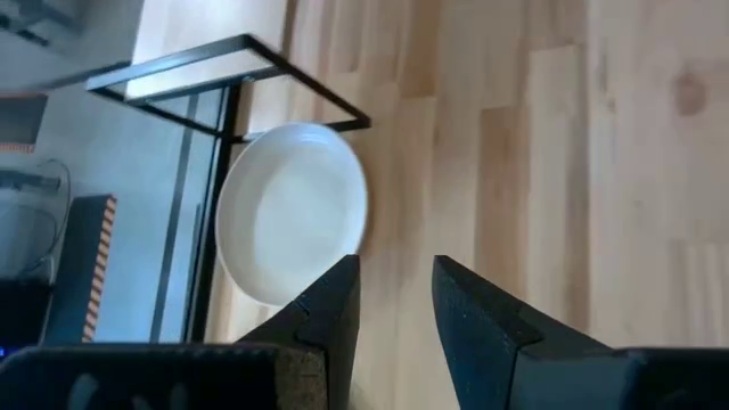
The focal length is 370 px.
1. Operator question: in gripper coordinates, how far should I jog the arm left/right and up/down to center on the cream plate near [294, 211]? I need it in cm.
left by 9.4 cm / down by 9.2 cm
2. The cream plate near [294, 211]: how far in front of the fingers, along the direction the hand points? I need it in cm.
approx. 29.8 cm
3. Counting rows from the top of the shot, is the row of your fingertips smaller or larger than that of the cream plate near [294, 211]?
larger
